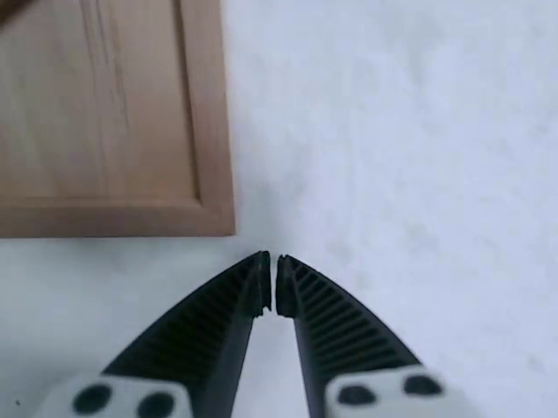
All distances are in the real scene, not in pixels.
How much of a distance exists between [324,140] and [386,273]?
50 millimetres

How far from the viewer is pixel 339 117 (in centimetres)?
11.4

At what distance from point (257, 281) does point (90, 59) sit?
0.248ft

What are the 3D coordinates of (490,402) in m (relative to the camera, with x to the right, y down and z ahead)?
(0.082, 0.075, 0.153)

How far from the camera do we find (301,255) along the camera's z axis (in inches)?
5.18

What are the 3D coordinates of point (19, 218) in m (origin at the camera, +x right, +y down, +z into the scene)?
(-0.079, 0.003, 0.124)

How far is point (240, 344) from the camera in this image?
0.105 meters

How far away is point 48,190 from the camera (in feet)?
0.402

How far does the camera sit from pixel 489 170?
119 millimetres

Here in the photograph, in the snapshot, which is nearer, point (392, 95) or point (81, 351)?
point (392, 95)

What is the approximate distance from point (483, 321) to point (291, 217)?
0.257 feet

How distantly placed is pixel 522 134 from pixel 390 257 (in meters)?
0.053

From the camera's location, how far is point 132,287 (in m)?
0.138

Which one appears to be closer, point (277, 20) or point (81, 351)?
point (277, 20)

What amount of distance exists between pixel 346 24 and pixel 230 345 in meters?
0.086

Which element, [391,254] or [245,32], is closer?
[245,32]

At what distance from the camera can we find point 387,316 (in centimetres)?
13.9

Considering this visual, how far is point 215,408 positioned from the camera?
8.3 cm

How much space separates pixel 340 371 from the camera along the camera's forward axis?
0.082 m

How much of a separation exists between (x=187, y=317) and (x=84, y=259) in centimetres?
5.6

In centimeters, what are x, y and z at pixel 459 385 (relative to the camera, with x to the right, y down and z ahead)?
(6.8, 6.7, 15.0)
